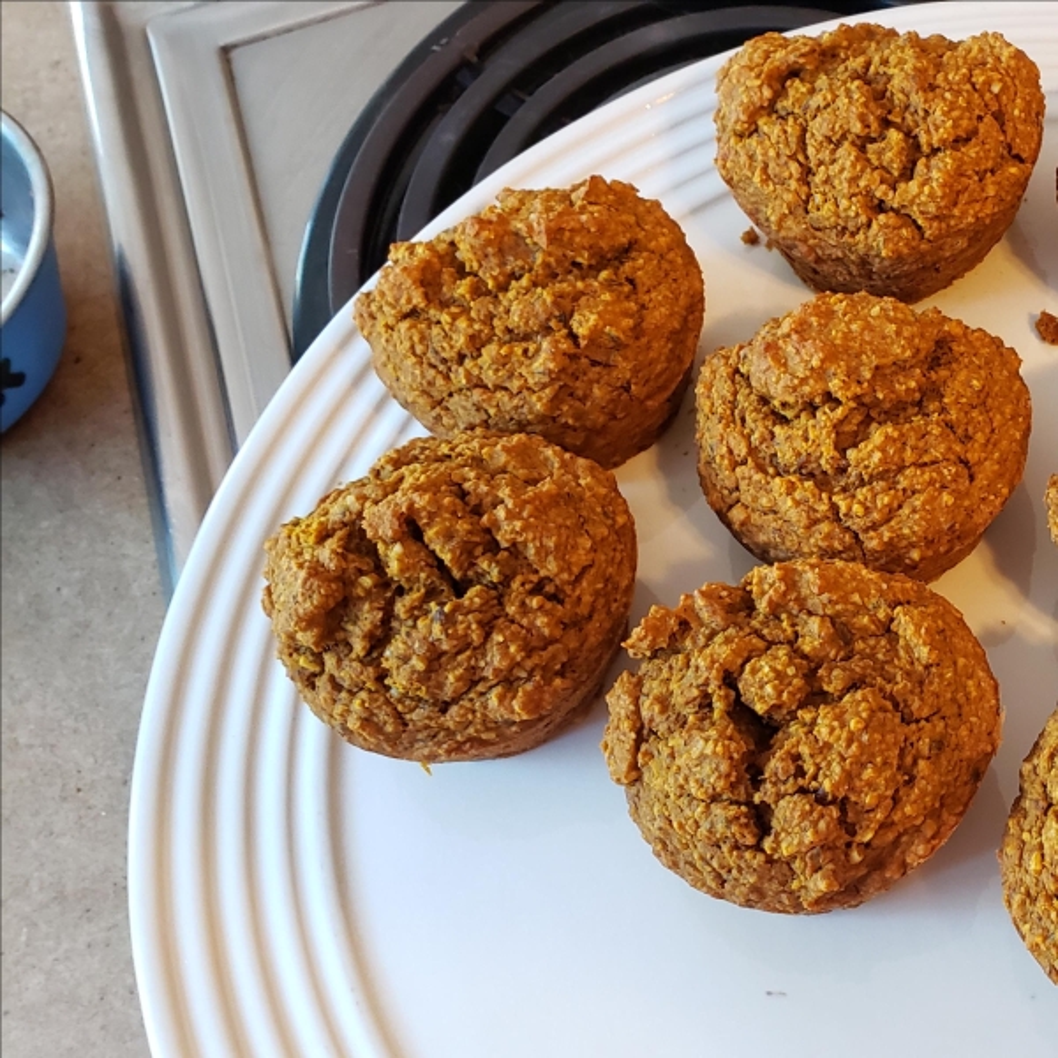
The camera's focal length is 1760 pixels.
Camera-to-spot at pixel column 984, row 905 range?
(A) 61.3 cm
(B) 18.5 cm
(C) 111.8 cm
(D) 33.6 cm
D
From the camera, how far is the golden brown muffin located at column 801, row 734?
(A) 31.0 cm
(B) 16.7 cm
A
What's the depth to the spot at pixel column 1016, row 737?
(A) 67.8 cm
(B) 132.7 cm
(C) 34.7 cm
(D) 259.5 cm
C
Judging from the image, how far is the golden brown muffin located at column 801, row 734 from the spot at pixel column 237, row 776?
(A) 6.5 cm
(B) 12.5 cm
B
